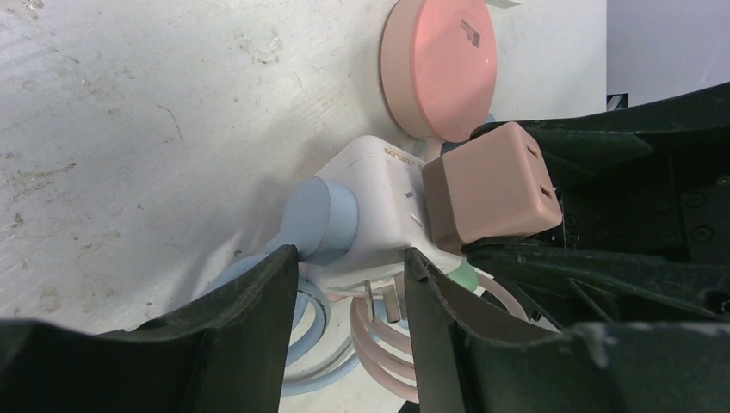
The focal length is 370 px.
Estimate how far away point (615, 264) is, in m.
0.133
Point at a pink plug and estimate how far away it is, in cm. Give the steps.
Pixel: (491, 185)
Edges: (427, 209), (546, 169)
Size in the image = sqrt((546 - 427)^2 + (209 - 169)^2) = 126 px
Physical size ≈ 4.8 cm
Depth = focal length * physical size / size in the image = 370 * 4.8 / 126 = 14.1 cm
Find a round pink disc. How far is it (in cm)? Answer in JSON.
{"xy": [439, 64], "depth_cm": 23.0}
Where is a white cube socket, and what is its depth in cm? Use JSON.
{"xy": [379, 215], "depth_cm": 14.5}
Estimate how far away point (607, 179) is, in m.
0.179
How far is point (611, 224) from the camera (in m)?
0.179
